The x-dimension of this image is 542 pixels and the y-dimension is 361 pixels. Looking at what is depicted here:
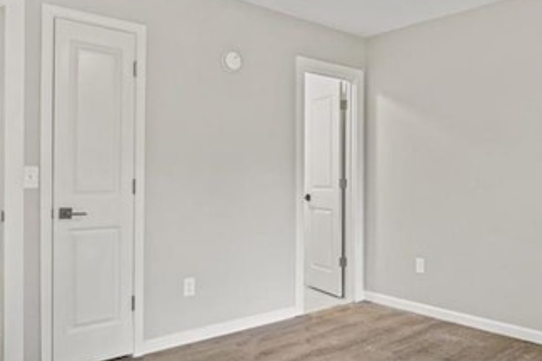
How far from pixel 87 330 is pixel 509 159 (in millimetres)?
3200

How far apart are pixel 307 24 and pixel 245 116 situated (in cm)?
107

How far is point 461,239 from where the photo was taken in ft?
12.7

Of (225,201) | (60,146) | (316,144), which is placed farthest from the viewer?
(316,144)

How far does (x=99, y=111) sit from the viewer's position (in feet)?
10.8

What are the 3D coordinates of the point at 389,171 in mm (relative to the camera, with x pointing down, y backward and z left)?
(-87, -4494, -1144)

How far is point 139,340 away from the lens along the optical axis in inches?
136

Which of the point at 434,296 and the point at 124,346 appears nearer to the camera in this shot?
the point at 124,346

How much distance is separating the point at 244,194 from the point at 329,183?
4.11ft

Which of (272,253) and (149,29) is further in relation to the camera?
(272,253)

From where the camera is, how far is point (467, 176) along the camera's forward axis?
3802 millimetres

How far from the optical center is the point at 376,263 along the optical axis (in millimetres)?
4635

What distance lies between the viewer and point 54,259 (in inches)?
125

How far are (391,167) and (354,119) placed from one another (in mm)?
598

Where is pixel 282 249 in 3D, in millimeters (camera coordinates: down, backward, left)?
(590, -4156, -122)

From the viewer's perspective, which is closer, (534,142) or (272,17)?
(534,142)

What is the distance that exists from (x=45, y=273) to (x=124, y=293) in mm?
507

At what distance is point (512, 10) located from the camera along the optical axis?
11.4 feet

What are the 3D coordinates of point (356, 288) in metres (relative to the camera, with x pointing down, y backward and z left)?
(1.05, -4.68, -0.85)

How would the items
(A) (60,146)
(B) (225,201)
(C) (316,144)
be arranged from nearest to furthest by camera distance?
(A) (60,146), (B) (225,201), (C) (316,144)

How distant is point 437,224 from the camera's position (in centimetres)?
406

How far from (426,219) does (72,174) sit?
2799 millimetres

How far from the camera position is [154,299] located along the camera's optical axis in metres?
3.53
